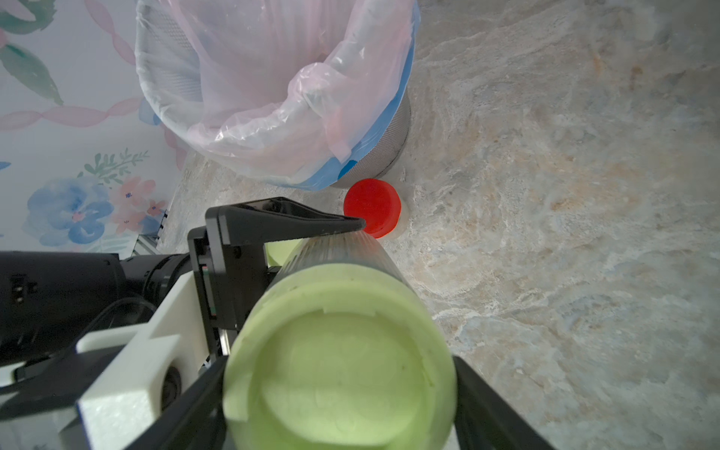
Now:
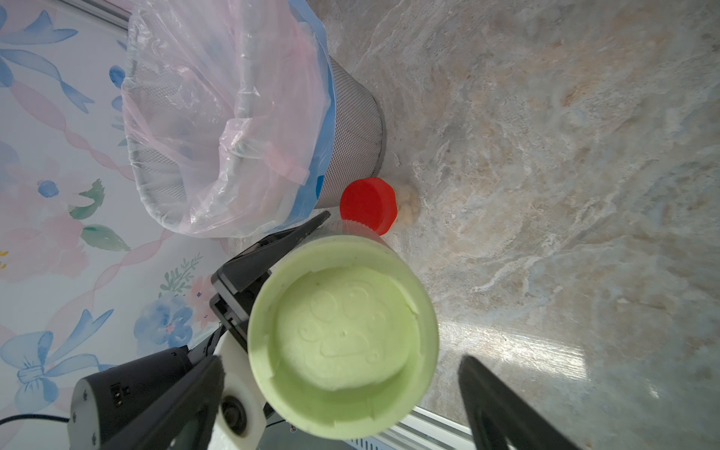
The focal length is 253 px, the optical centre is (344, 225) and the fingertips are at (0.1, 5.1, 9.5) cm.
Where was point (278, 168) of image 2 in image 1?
[329, 134]
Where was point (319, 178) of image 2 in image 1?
[351, 162]
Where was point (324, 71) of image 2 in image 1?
[406, 64]
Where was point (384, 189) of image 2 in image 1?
[396, 201]
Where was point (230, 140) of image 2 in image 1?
[311, 83]
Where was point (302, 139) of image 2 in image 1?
[361, 118]
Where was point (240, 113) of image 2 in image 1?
[335, 63]
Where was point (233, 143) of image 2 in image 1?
[312, 88]
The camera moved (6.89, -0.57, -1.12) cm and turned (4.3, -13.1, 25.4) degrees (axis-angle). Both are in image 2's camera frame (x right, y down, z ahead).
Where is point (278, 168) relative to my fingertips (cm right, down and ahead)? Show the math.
In image 1: (329, 134)
Lens distortion: small
Without the rotation = (329, 134) rotated by (-4.3, 13.1, -25.4) degrees = (352, 157)
Disparity in x = 352 − 278 = 74 px
Pixels from centre = 352 − 344 = 8 px
Depth = (focal length × move right − pixels from centre × move ahead) ÷ disparity = (253 × 6.89 − 8 × (-1.12)) ÷ 74 = (1743.17 − (-8.96)) ÷ 74 = 1752.13 ÷ 74 = 23.7 cm
Right of the camera ≈ -6.2 cm
Down from the camera ≈ -4.9 cm
Offset = (right, down, depth) − fingertips = (-6.2, -4.9, 23.7) − (0.1, 5.1, 9.5) = (-6.3, -10.0, 14.2) cm
Between the fingers? no
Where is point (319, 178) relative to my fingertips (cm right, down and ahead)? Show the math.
In image 1: (351, 162)
Lens distortion: small
Without the rotation = (351, 162) rotated by (-4.3, 13.1, -25.4) degrees = (384, 171)
Disparity in x = 384 − 319 = 65 px
Pixels from centre = 384 − 344 = 40 px
Depth = (focal length × move right − pixels from centre × move ahead) ÷ disparity = (253 × 6.89 − 40 × (-1.12)) ÷ 65 = (1743.17 − (-44.8)) ÷ 65 = 1787.97 ÷ 65 = 27.5 cm
Right of the camera ≈ -2.7 cm
Down from the camera ≈ -4.7 cm
Offset = (right, down, depth) − fingertips = (-2.7, -4.7, 27.5) − (0.1, 5.1, 9.5) = (-2.8, -9.8, 18.0) cm
Between the fingers? no
